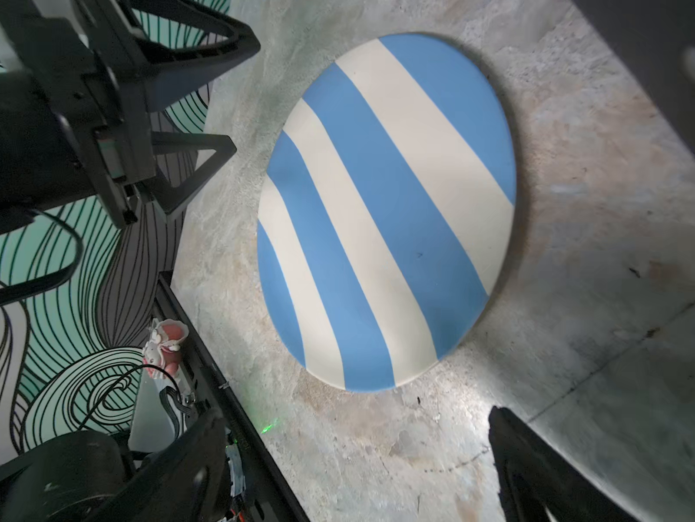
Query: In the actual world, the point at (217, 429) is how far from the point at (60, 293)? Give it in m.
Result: The distance is about 0.464 metres.
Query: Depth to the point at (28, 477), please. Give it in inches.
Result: Roughly 7.0 inches from the viewpoint.
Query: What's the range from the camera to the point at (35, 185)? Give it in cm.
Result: The camera is 13.6 centimetres from the point at (35, 185).
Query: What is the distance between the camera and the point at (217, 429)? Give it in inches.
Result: Around 3.5 inches.
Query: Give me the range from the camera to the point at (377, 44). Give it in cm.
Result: I'd estimate 17.8 centimetres.
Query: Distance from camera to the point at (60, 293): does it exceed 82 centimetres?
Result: No.
